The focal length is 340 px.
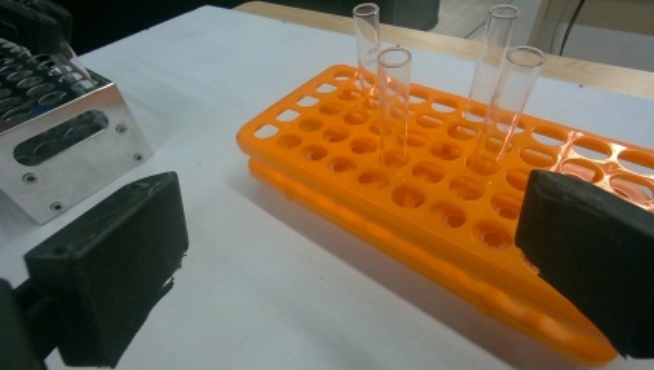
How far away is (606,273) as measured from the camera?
0.215ft

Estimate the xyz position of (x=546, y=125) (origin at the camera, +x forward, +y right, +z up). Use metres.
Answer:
(0.209, 0.138, 0.037)

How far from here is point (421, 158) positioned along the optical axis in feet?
0.65

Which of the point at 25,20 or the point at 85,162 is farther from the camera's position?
the point at 85,162

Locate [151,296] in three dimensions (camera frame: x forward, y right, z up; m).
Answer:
(0.071, -0.037, -0.024)

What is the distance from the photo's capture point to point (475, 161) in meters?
0.19

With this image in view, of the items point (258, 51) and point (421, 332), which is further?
point (258, 51)

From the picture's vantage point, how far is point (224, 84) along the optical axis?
15.53 inches

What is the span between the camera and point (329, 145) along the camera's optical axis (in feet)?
0.71

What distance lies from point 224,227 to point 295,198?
0.190 ft

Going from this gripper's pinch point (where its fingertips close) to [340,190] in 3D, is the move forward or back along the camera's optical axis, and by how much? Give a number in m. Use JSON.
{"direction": "forward", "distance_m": 0.078}

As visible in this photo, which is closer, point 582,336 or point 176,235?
point 176,235

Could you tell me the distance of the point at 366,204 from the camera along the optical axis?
0.18 metres

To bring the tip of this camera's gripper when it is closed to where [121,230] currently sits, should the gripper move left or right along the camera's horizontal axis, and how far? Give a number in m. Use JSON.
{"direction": "left", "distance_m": 0.047}

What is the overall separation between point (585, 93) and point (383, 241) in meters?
0.27

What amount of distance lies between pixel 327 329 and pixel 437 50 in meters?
0.40

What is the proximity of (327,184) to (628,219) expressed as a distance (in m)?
0.14

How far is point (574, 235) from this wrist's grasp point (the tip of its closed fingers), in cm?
6.1

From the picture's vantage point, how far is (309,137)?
0.22 metres

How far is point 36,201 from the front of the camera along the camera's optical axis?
9.75 inches

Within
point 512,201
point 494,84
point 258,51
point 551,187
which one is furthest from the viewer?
point 258,51

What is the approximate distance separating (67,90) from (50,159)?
0.05m

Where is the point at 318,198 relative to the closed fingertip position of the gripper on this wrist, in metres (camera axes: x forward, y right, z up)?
(0.099, -0.014, -0.002)

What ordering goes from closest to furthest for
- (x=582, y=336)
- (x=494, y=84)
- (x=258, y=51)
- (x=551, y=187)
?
1. (x=551, y=187)
2. (x=582, y=336)
3. (x=494, y=84)
4. (x=258, y=51)

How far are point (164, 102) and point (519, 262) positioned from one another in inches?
14.76

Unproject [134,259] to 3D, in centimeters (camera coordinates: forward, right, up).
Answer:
(6.6, -3.8, -1.5)

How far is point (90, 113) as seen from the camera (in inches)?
10.40
